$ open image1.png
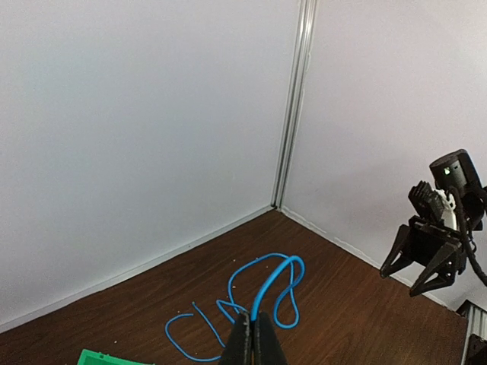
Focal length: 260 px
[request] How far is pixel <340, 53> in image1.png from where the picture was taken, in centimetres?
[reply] 59.7
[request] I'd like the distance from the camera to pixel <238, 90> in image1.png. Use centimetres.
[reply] 58.9
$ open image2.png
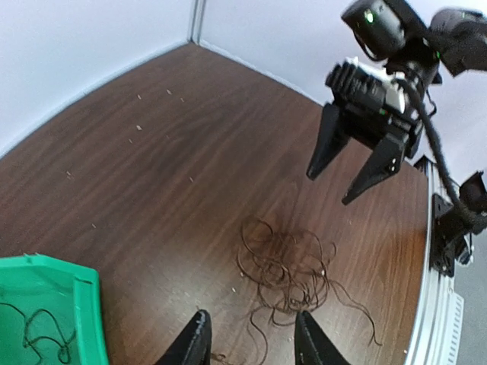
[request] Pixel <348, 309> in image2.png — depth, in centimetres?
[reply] 29.9
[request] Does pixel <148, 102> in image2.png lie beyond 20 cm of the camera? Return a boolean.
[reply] true
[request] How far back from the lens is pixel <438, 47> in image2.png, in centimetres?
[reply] 18.0
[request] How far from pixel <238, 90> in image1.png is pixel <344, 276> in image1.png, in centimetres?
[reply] 53.4
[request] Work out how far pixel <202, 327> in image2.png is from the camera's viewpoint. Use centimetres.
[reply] 7.7
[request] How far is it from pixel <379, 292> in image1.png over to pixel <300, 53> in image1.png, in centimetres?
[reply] 68.7
